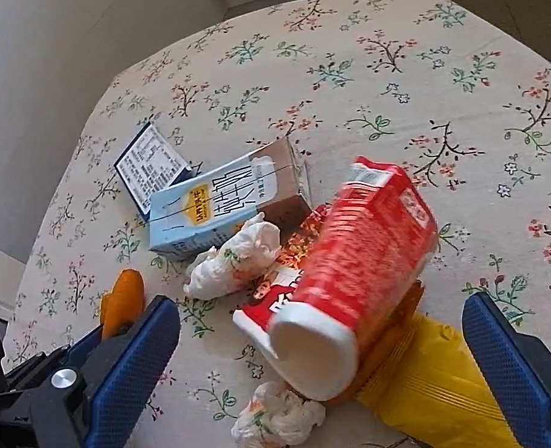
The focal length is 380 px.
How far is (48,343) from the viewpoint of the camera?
0.319 metres

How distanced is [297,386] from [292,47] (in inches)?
11.53

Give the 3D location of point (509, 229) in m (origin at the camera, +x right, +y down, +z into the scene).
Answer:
(0.135, 0.005, 0.188)

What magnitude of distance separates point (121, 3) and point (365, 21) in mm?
606

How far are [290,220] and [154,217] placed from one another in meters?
0.105

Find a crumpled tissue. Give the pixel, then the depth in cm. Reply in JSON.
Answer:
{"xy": [277, 420], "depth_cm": 17.7}

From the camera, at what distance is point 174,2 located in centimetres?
79.2

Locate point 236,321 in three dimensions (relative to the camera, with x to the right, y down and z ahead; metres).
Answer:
(-0.022, 0.053, 0.200)

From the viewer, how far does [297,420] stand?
17.6 centimetres

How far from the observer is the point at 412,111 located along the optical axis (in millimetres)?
252

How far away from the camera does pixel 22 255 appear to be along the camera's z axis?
514 millimetres

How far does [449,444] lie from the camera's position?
0.147 m

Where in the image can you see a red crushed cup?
[359, 277]

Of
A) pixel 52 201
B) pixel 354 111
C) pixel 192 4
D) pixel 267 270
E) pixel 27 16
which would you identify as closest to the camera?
pixel 267 270

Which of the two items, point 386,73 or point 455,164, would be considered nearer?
point 455,164

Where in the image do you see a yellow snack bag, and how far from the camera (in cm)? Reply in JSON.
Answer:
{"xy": [450, 411], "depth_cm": 14.8}

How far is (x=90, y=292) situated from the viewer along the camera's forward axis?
31.8 centimetres

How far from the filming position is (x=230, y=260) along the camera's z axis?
217 millimetres

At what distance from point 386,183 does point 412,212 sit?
0.054 feet

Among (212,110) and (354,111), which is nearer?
(354,111)
